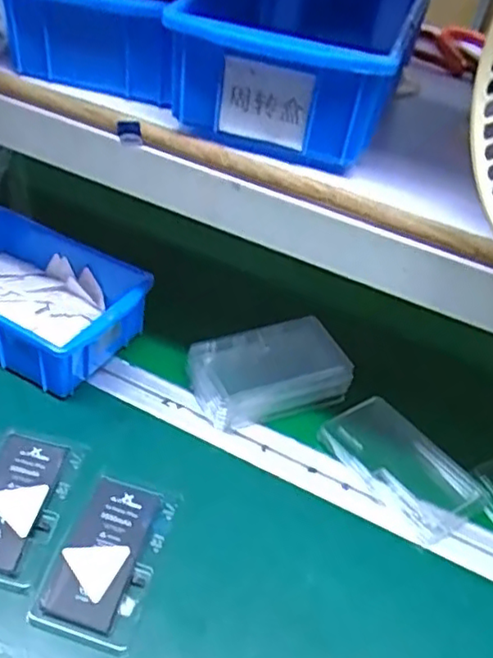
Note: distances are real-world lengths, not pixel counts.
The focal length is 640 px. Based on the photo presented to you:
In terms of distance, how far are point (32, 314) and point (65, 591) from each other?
0.932 ft

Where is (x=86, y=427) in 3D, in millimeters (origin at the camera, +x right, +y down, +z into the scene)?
(-134, 82, 522)

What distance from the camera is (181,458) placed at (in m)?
0.518

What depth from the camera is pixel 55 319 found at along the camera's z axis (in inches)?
23.70

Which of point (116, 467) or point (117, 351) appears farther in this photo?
point (117, 351)

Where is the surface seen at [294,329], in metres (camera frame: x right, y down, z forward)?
(0.043, 0.002, 0.611)

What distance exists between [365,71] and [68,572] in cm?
35.8

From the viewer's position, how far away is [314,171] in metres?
0.414

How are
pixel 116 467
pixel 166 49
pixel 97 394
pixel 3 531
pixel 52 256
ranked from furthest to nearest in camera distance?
pixel 52 256 > pixel 97 394 > pixel 116 467 > pixel 3 531 > pixel 166 49

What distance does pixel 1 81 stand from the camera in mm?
474

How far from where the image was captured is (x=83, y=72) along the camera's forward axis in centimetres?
45.0

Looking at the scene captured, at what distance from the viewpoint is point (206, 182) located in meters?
0.436

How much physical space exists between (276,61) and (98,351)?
0.965 ft

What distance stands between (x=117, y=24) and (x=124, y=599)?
1.204 ft

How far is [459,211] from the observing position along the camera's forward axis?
0.523 meters

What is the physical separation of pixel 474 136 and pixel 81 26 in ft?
0.804

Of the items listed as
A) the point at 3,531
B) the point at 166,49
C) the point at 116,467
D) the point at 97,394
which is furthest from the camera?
the point at 97,394

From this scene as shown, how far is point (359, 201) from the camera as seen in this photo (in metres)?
0.399

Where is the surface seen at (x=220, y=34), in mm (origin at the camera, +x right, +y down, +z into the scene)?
(-16, -159, 379)

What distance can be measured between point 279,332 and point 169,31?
29.1 cm

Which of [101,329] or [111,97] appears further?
[101,329]

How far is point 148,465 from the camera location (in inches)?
19.67

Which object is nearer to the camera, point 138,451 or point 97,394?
point 138,451
